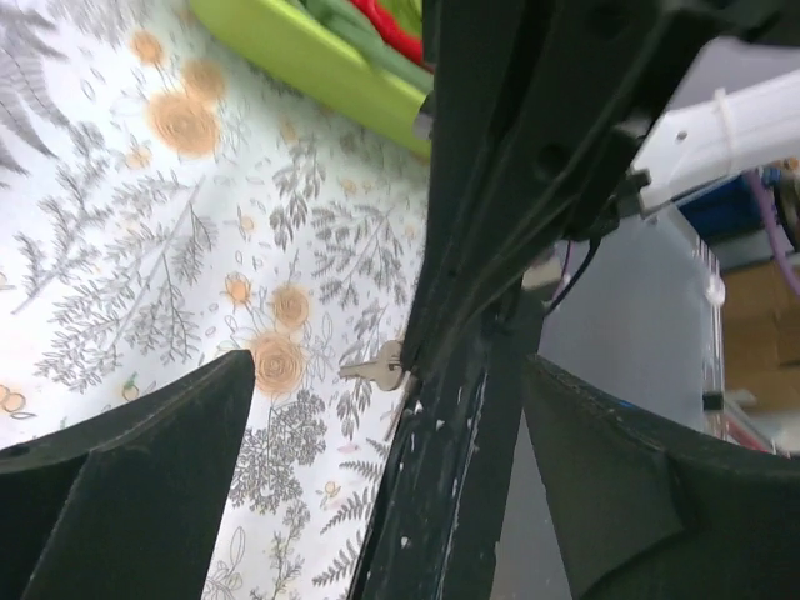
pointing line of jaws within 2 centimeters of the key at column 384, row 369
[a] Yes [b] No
b
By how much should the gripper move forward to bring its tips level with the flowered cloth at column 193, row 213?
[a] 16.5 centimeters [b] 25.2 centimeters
a
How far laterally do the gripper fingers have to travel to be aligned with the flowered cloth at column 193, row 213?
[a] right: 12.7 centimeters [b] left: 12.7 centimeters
b
